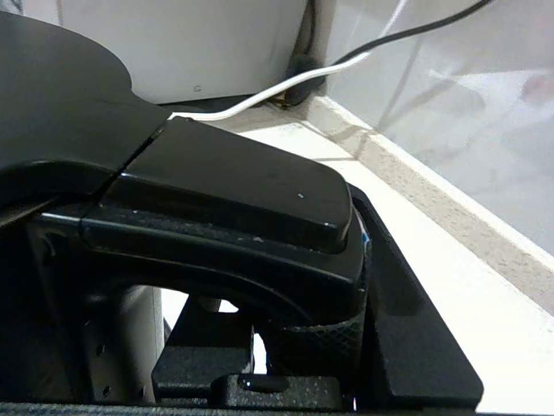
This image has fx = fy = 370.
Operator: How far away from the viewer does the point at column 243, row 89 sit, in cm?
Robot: Around 55.6 centimetres.
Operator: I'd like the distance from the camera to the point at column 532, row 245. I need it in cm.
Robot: Around 40.6 centimetres.
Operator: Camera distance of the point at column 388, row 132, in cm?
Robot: Around 51.7 centimetres.
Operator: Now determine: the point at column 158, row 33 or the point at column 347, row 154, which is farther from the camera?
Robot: The point at column 347, row 154.
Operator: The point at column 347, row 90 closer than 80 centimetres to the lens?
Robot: Yep.
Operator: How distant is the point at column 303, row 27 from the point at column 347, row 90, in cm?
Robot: Around 11.3 centimetres.
